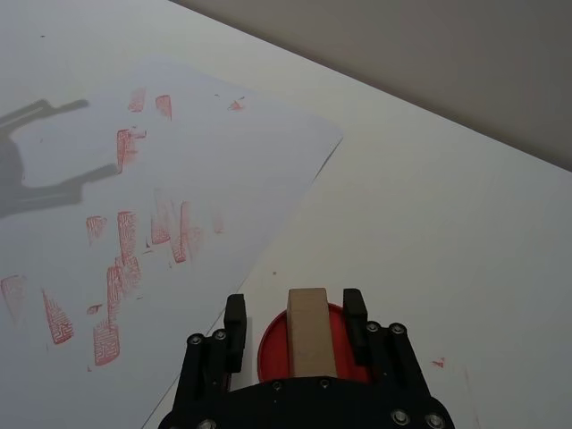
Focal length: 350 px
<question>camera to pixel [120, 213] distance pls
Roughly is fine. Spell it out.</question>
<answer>twenty-three centimetres</answer>
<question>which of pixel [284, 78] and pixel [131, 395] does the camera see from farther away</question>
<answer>pixel [284, 78]</answer>
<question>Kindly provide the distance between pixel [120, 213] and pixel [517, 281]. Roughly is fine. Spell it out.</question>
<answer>twenty-six centimetres</answer>
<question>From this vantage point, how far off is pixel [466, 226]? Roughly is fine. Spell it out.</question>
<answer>twenty-four centimetres</answer>
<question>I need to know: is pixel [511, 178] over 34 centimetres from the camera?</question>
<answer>no</answer>
